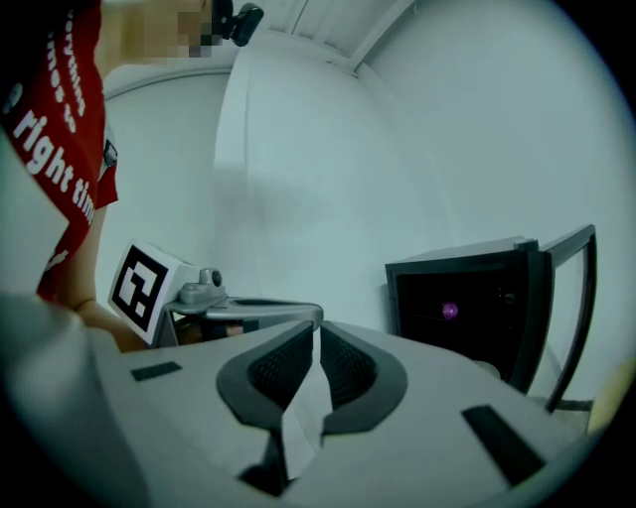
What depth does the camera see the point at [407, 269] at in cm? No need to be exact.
around 38 centimeters
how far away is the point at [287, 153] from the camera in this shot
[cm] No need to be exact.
around 48 centimeters
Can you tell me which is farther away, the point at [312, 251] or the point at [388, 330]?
the point at [388, 330]
